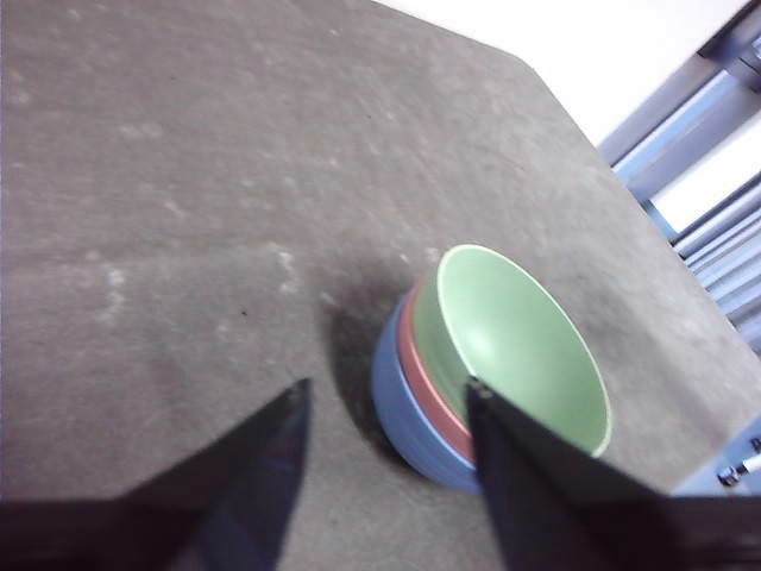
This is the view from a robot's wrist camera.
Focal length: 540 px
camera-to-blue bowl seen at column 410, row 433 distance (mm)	317
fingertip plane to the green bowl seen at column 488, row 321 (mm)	268
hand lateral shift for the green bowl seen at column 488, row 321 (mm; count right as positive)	76
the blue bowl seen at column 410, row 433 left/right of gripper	right
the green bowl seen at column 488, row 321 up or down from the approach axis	down
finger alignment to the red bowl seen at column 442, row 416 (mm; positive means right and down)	29, 98
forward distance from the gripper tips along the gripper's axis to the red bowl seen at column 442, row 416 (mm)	136
